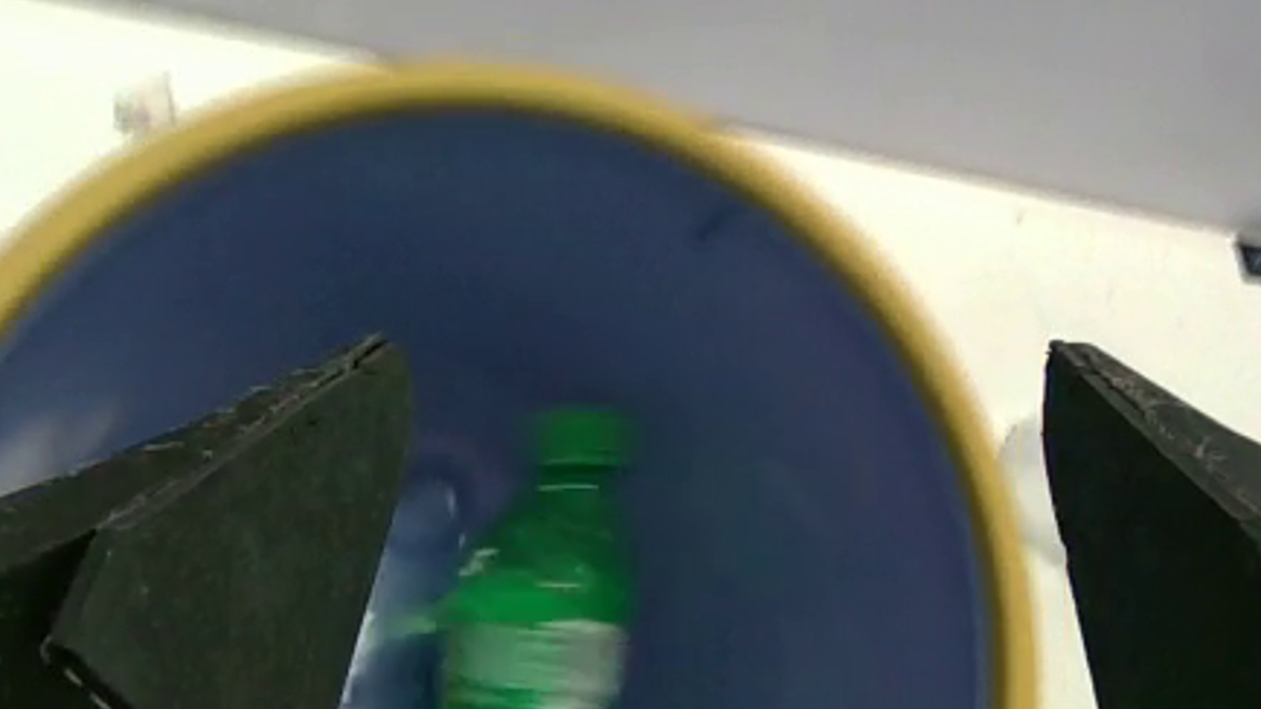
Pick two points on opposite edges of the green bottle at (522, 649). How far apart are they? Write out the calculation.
Physical size ~ 5.2 cm
Opposite edges: (445, 636), (620, 666)
Size in pixels = sqrt((620 - 445)**2 + (666 - 636)**2) = 178 px
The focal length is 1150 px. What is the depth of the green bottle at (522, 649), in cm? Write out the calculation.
Distance = focal length * physical size / size in pixels = 1150 * 5.2 / 178 = 33.6 cm
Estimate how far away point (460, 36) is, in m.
0.562
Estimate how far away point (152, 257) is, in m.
0.248
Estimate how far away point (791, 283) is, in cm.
31.5
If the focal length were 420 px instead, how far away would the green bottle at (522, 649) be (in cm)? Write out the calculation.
Distance = focal length * physical size / size in pixels = 420 * 5.2 / 178 = 12.3 cm
